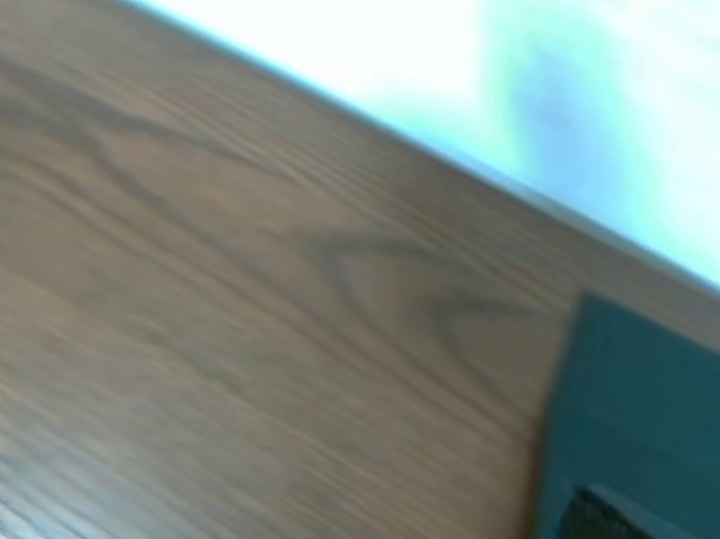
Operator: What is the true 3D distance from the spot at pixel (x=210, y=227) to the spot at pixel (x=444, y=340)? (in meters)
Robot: 0.171
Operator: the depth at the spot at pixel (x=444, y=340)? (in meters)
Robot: 0.418
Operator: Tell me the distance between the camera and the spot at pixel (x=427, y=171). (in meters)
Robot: 0.454
